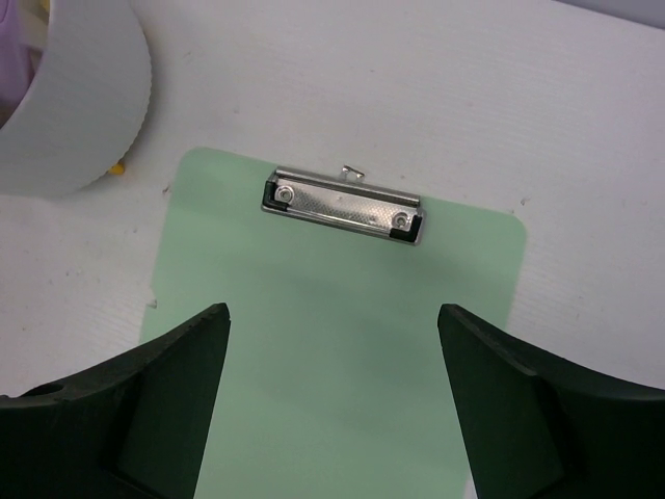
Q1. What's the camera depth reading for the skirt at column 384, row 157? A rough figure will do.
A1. No skirt in view, so I can't say.

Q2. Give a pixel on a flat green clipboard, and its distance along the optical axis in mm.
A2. column 342, row 276, 249 mm

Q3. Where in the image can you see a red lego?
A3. I can't find the red lego in this picture.

